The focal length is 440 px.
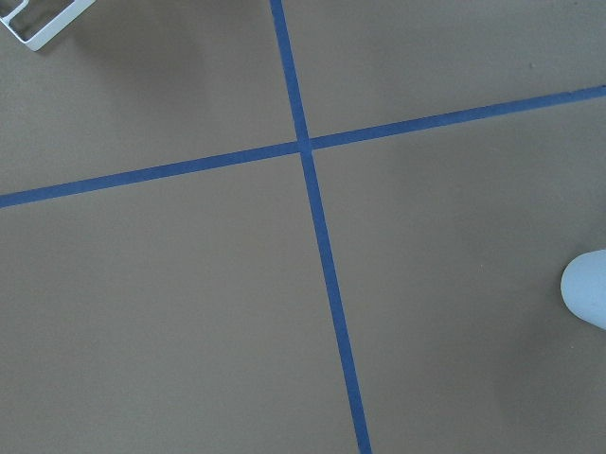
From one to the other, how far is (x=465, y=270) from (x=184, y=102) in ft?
0.896

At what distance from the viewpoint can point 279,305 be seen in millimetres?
361

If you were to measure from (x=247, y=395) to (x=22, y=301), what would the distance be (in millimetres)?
197

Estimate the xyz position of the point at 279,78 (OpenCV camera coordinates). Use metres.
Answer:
(-0.020, -0.127, 0.370)

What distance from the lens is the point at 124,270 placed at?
14.06 inches

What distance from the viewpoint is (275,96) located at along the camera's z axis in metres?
0.369

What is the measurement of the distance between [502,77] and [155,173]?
304mm

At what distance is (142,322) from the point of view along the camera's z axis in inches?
14.00

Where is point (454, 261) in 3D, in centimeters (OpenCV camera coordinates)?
(12.6, 2.7, 36.8)

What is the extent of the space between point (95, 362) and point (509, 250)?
352 mm

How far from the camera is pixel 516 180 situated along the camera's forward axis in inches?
14.67

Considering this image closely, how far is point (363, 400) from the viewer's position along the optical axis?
0.360 m

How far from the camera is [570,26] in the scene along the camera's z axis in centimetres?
38.1

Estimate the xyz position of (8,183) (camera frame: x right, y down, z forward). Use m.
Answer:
(-0.240, -0.038, 0.358)

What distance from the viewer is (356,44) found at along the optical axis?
0.373m

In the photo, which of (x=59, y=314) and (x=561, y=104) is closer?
(x=59, y=314)

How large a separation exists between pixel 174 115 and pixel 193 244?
10.8 centimetres

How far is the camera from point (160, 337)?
35.6 centimetres

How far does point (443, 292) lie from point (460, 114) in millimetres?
151
